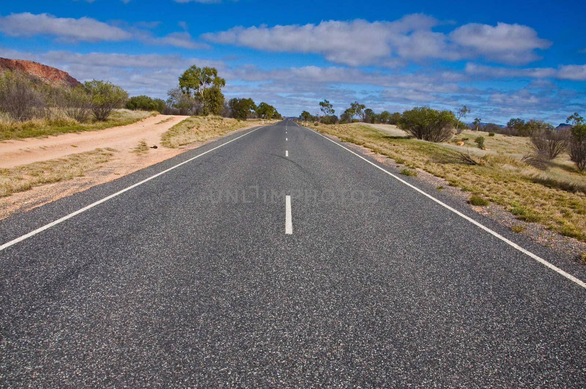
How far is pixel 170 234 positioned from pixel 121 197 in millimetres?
2660

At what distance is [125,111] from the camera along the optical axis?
116 ft

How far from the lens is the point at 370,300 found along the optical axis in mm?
3193

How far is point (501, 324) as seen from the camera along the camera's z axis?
2.96 m

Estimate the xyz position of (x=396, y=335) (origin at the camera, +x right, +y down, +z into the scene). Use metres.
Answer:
(0.94, 1.28, 2.71)

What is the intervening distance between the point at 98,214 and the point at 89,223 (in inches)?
19.7

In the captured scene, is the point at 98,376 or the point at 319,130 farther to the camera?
the point at 319,130

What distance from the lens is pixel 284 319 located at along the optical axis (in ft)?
9.34

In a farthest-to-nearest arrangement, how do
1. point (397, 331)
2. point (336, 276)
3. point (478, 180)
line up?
point (478, 180)
point (336, 276)
point (397, 331)

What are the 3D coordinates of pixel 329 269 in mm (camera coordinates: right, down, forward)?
(469, 957, 3803)

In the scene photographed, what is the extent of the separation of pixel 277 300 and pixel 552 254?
4.52 m

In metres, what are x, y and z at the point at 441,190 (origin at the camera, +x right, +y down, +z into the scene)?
(4.31, -0.12, 8.66)

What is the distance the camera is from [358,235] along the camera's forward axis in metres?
4.95

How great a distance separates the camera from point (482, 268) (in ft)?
13.4

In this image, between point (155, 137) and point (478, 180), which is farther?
point (155, 137)

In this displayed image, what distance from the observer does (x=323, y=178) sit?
934 centimetres

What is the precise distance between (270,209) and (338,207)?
57.8 inches

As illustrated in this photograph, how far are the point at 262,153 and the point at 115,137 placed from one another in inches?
447

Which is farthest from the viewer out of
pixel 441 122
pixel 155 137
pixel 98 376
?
pixel 441 122

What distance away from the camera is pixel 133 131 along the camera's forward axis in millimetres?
23609

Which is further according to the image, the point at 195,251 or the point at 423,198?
the point at 423,198

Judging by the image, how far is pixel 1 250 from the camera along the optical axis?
3967 mm

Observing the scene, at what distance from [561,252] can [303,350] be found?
4.84 meters
